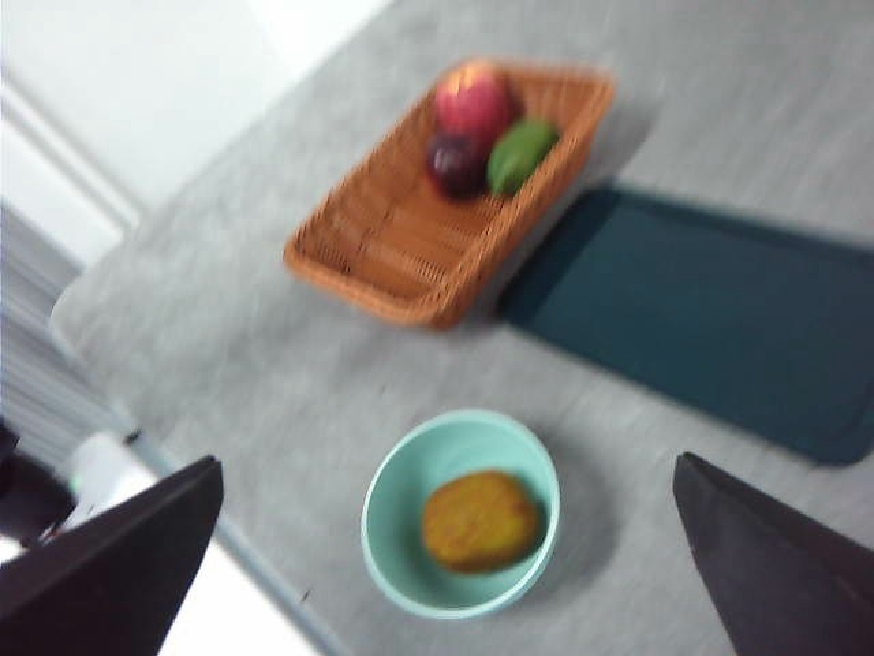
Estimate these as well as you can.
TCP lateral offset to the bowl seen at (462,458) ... 0.9 cm to the right.
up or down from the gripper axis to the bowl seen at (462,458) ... Down.
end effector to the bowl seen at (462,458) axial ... 24.8 cm.
